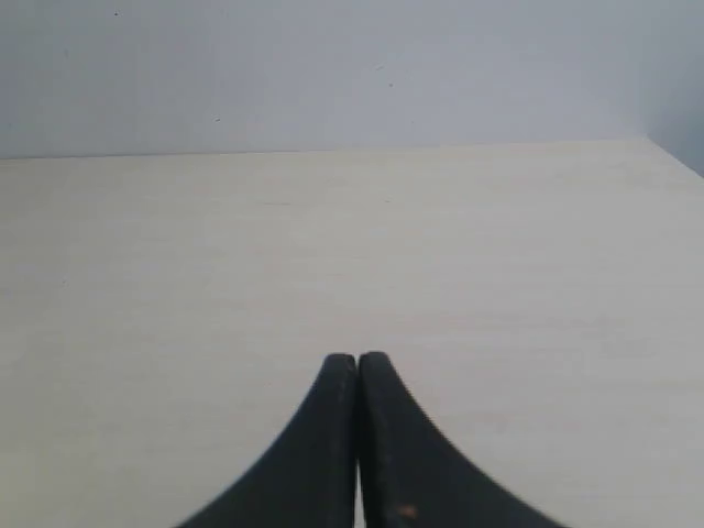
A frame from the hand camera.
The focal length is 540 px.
> Need depth of the surface at (162, 485) from the camera. No need to be exact.
Roughly 30 centimeters
> Need depth of the surface at (375, 425) from the camera. No need to be exact.
Roughly 9 centimeters
> Need depth of the surface at (300, 301) from the camera. No need to be exact.
Roughly 43 centimeters
> Need depth of the surface at (594, 278) from the camera. No need to be exact.
Roughly 46 centimeters
> Need depth of the surface at (151, 165) from the camera. No need to be exact.
Roughly 65 centimeters
> Need depth of the surface at (597, 351) from the camera. No need to be exact.
Roughly 39 centimeters
> How far off is the surface at (68, 133) from whoever took this picture? No need to be exact.
Roughly 67 centimeters
